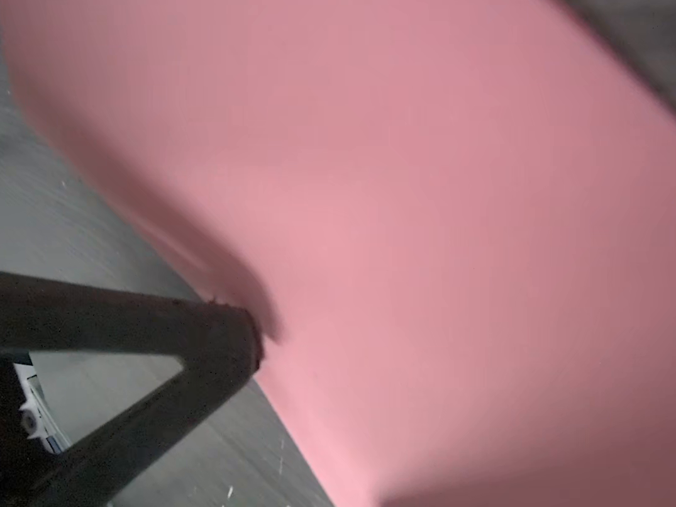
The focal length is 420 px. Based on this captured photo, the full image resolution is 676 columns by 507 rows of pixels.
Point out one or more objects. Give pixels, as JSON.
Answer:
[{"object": "sheet", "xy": [458, 252]}]

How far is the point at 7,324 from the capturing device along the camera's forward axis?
0.08m

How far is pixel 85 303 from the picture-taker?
8.2 centimetres

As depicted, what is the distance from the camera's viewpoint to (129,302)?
0.08 meters

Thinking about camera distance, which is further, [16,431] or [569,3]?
[16,431]

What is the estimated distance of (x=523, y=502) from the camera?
0.06m

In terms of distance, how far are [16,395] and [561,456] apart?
11.0 cm

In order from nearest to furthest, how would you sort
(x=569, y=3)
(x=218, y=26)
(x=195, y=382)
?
(x=569, y=3), (x=218, y=26), (x=195, y=382)

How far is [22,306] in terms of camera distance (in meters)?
0.08

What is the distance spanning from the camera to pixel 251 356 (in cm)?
9.5

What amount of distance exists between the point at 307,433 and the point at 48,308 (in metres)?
0.06

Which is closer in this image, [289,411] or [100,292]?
[100,292]

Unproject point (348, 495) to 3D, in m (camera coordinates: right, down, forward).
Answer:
(0.002, 0.055, 0.096)

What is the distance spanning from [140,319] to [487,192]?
0.222 ft

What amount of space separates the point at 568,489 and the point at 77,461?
8.9cm

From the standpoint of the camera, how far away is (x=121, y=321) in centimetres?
8.4

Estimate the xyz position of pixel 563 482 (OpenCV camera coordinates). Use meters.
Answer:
(0.033, 0.031, 0.055)

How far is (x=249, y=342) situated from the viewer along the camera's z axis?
0.09 meters
